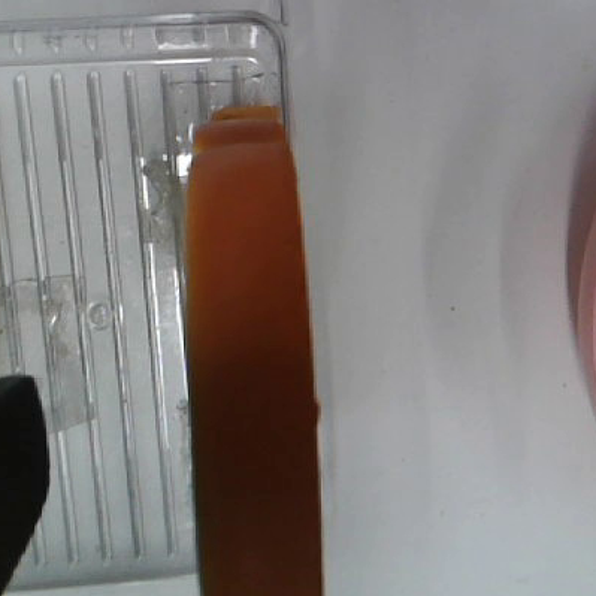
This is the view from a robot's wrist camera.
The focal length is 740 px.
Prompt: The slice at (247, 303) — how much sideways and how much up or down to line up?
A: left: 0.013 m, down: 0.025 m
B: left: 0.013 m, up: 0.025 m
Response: B

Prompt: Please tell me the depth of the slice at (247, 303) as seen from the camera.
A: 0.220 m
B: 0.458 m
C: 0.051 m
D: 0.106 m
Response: D

